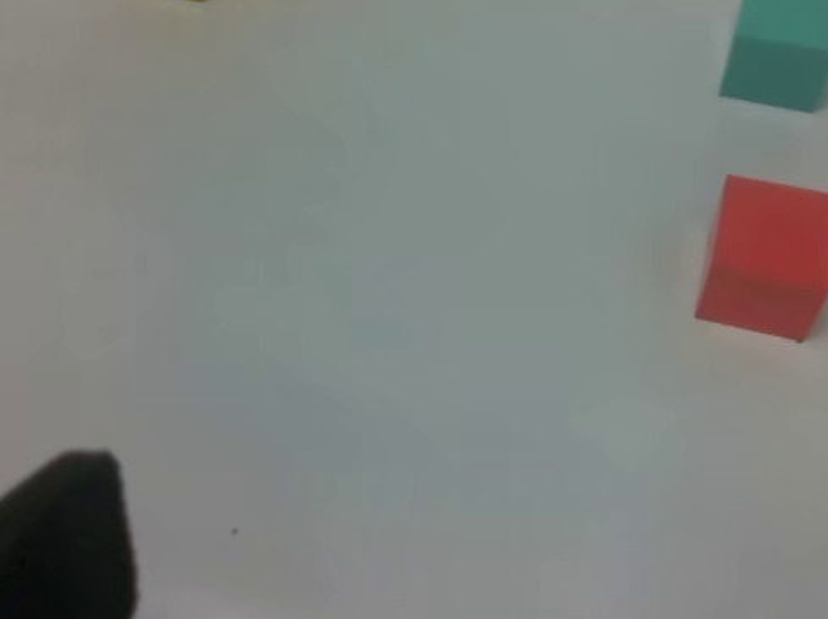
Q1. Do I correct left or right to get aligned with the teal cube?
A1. right

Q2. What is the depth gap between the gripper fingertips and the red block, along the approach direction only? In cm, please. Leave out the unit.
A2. 22.4

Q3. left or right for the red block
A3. right

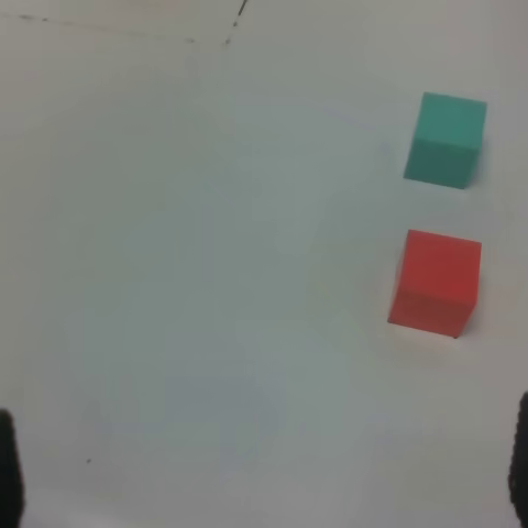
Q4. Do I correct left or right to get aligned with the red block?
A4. right

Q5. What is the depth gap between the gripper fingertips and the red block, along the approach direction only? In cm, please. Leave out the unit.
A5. 22.3

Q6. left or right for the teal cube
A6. right

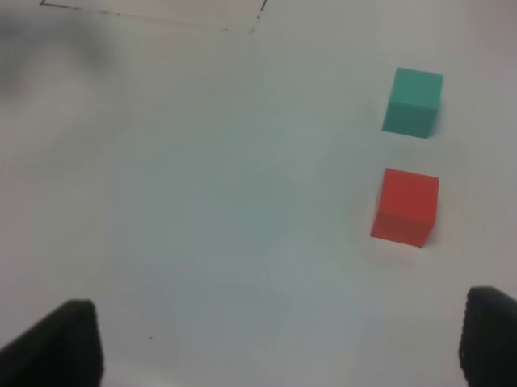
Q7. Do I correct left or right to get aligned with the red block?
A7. right

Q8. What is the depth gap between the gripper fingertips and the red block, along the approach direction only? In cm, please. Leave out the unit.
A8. 22.3

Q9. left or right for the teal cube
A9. right

